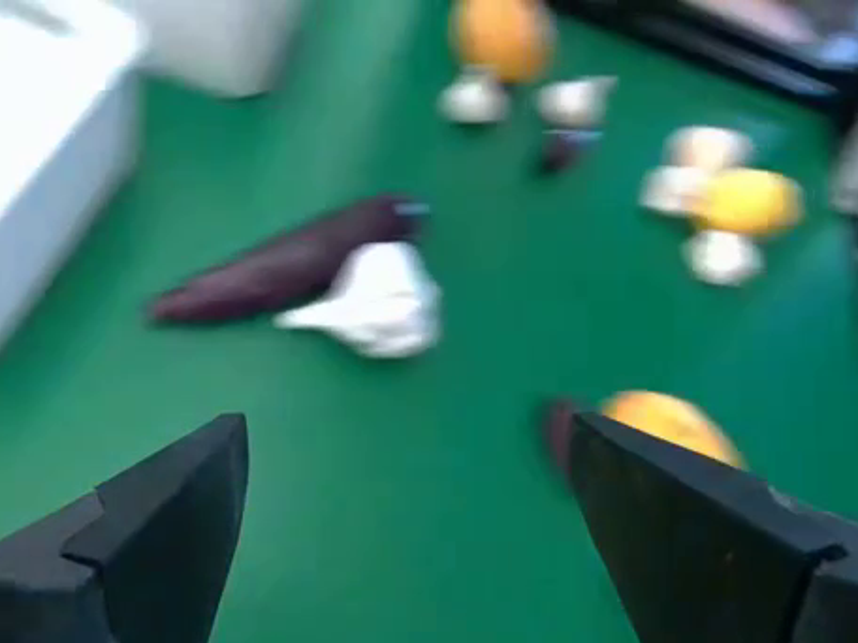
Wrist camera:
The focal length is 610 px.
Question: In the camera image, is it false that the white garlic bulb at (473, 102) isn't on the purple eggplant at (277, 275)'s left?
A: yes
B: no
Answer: B

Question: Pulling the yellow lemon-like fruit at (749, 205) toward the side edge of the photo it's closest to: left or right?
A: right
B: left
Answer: A

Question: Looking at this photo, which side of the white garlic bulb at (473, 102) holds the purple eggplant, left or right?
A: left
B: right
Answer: A

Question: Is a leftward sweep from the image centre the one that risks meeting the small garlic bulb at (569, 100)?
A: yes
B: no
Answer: B

